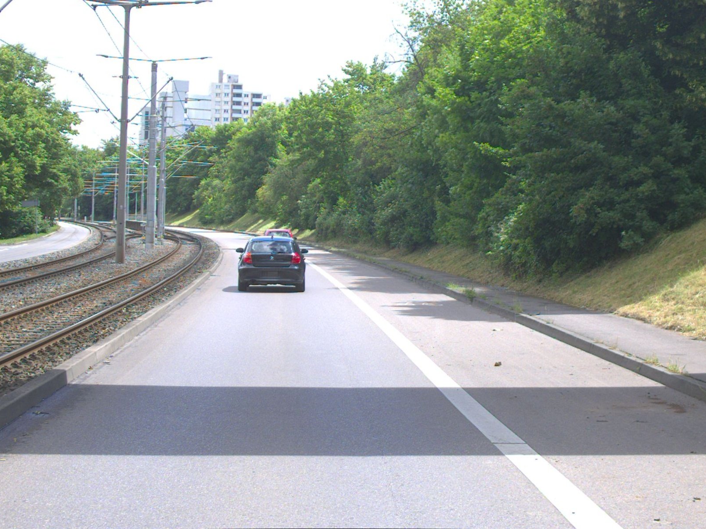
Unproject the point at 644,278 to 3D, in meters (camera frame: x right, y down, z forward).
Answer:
(5.63, 0.27, 29.25)

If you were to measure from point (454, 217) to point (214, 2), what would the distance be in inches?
487

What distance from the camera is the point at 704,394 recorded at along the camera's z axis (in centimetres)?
1496

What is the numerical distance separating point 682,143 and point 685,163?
0.43 m

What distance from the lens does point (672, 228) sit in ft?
103

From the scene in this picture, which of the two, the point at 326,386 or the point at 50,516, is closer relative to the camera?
the point at 50,516

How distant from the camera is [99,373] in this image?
16.8 metres

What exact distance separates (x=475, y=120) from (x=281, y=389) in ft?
95.4

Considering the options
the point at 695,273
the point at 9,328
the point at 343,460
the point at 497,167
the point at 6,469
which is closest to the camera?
the point at 6,469

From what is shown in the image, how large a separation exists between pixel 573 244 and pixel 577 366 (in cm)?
1556

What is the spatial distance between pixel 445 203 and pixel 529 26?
66.3 ft

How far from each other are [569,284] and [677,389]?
59.7 feet

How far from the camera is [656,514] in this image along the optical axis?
8.74m

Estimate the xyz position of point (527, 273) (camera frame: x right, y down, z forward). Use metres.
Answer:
(4.52, 0.25, 39.34)

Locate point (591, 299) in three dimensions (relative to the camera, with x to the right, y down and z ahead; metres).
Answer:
(4.80, 0.69, 30.43)

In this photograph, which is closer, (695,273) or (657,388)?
(657,388)

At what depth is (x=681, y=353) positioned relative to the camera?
62.7 ft

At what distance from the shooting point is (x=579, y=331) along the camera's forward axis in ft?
75.3

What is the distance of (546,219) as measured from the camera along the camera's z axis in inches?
1321

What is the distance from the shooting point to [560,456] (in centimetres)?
1105

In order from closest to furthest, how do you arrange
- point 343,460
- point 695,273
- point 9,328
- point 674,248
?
point 343,460 → point 9,328 → point 695,273 → point 674,248

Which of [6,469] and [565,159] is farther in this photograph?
[565,159]

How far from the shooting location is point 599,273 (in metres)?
33.3
